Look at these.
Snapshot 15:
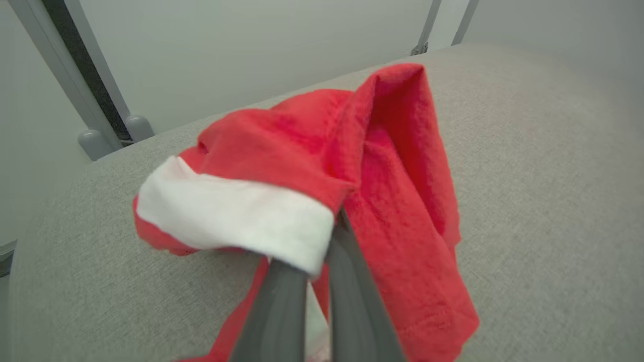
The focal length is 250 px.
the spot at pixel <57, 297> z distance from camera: 0.161 m.
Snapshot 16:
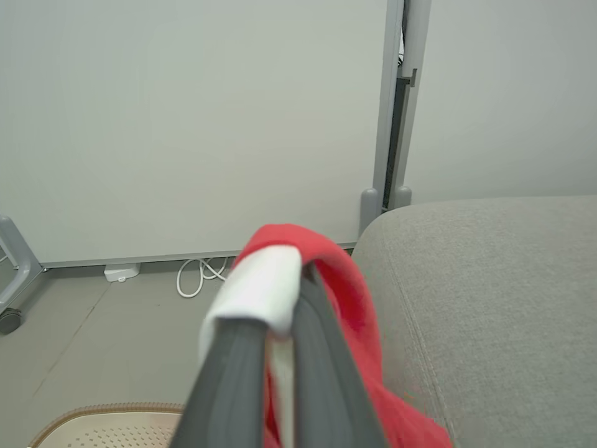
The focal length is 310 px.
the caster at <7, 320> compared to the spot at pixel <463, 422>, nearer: The spot at pixel <463, 422>.
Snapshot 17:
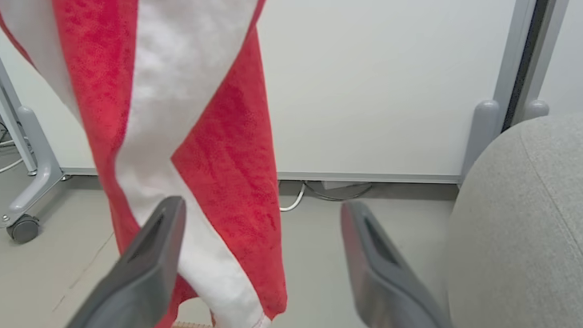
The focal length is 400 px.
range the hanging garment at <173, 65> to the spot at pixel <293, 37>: 0.605 m.
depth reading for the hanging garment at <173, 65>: 0.119 m.
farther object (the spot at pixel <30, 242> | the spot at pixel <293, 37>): The spot at pixel <30, 242>.
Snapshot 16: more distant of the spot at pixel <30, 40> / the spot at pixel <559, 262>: The spot at pixel <30, 40>.
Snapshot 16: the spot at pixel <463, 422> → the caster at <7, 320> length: 0.995 m.
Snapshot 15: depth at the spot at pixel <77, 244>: 0.185 m.
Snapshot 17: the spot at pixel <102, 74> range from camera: 0.115 m.
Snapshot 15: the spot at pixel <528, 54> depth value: 0.584 m.
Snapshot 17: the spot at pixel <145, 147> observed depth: 0.128 m.
